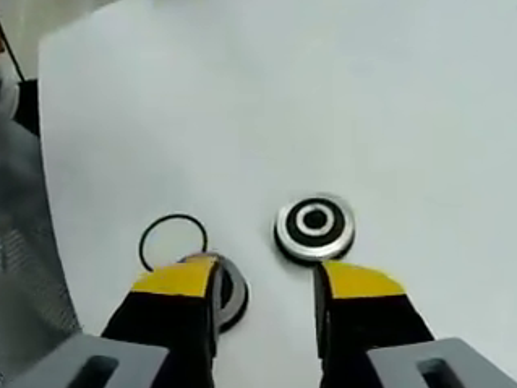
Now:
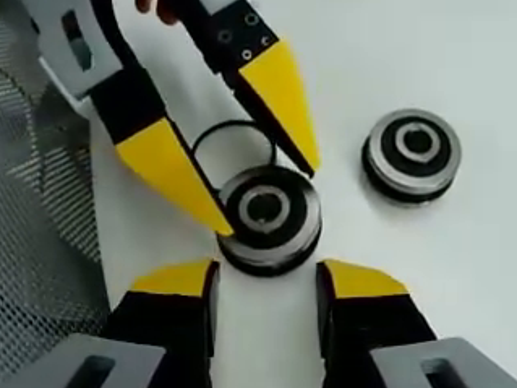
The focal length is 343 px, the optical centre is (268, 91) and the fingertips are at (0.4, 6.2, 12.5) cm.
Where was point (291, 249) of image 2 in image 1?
[225, 314]
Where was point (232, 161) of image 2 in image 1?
[172, 249]
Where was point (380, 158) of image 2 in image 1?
[285, 236]
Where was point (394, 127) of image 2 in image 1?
[297, 209]
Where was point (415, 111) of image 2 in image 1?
[313, 192]
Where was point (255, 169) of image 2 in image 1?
[190, 255]
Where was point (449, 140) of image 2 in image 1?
[343, 214]
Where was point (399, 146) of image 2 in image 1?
[299, 226]
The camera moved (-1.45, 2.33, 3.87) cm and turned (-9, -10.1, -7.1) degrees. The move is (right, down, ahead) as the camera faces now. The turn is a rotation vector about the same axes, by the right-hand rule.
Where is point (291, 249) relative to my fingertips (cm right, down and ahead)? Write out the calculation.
Same point in image 1: (225, 314)
Lens distortion: too large to triangulate
Depth ≈ 11.4 cm
Right of the camera ≈ 0.8 cm
Down from the camera ≈ 5.7 cm
Offset = (right, down, depth) - fingertips = (0.8, 5.7, 11.4) - (0.4, 6.2, 12.5) = (0.4, -0.5, -1.1) cm
Would the fingertips close on that exact spot? yes
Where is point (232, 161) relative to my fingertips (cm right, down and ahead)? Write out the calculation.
Same point in image 1: (172, 249)
Lens distortion: too large to triangulate
Depth ≈ 16.4 cm
Right of the camera = (x - centre x) · depth / focal length = (232 - 268) · 16.4 / 343 = -1.7 cm
Down from the camera = (y - centre y) · depth / focal length = (161 - 91) · 16.4 / 343 = 3.3 cm
Offset = (right, down, depth) - fingertips = (-1.7, 3.3, 16.4) - (0.4, 6.2, 12.5) = (-2.1, -2.9, 3.9) cm
Would the fingertips close on that exact spot? no
